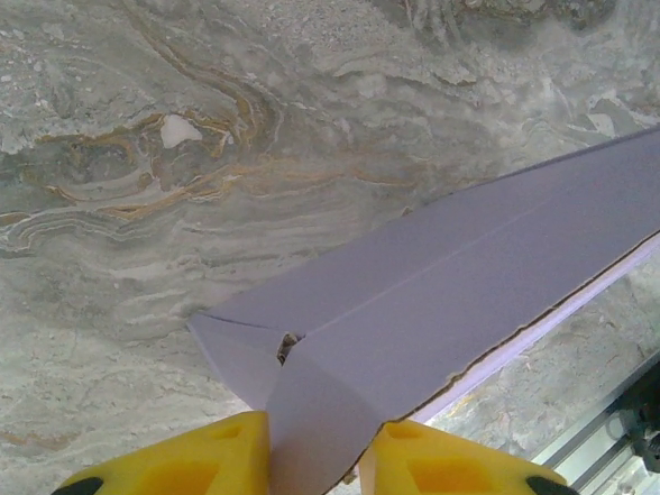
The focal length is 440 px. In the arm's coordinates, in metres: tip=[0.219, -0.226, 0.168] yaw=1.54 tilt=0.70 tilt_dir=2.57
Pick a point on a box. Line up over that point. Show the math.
Box: at (469, 280)
Spot straight below the gripper: (312, 435)
Gap right in the image ≈ 0.043 m
Gap up in the image ≈ 0.034 m
Image right, in the arm's axes = (cos(yaw), sin(yaw)) = (cos(1.54), sin(1.54)) = (0.031, 1.000)
Image up, in the arm's axes = (-sin(yaw), cos(yaw)) = (-1.000, 0.031)
Move = gap right × image right + gap up × image up = 0.043 × (0.031, 1.000) + 0.034 × (-1.000, 0.031) = (-0.033, 0.044) m
Goal = tip + move = (0.219, -0.226) + (-0.033, 0.044) = (0.186, -0.182) m
Distance to move = √((-0.033)² + 0.044²) = 0.055 m
Lined up to begin with (within 0.02 m)? 0.055 ≥ 0.02, so no
